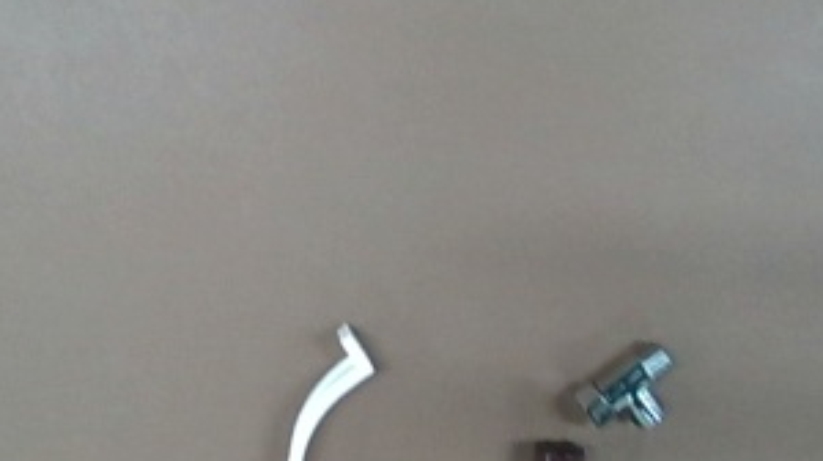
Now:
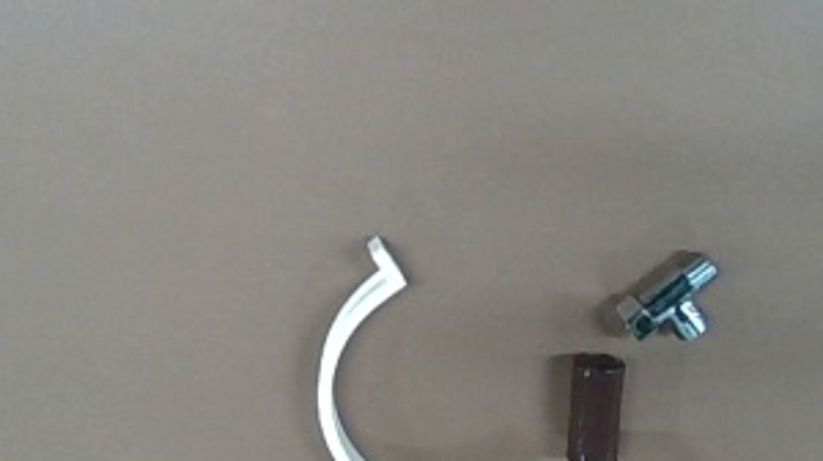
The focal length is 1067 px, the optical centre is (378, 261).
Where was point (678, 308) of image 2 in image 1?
[636, 397]
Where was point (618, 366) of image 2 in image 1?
[578, 452]
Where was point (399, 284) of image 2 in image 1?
[366, 370]
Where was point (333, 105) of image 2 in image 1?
[306, 199]
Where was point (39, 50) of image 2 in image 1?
[27, 143]
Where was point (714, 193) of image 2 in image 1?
[668, 287]
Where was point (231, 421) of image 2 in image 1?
out of view
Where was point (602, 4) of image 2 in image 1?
[561, 108]
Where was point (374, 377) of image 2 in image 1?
out of view
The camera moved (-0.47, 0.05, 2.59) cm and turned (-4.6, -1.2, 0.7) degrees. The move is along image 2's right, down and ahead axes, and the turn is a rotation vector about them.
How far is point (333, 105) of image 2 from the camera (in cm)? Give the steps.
In image 1: (306, 199)
Lens distortion: small
Without the rotation = (306, 199) rotated by (4.6, 1.2, -0.7) degrees = (327, 113)
Shift in y = 113 - 105 = 8 px, too small to triangulate
Depth ≈ 58.4 cm
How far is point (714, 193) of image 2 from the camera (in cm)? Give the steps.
In image 1: (668, 287)
Lens distortion: small
Without the rotation = (668, 287) rotated by (4.6, 1.2, -0.7) degrees = (692, 197)
Shift in x = 692 - 714 = -22 px
Pixels from centre = 692 - 378 = 314 px
Depth = (focal length × move right - pixels from centre × move ahead) / shift = (1067 × (-0.47) - 314 × 2.59) / (-22) = (-501.49 - 813.26) / (-22) = -1314.75 / (-22) = 59.8 cm
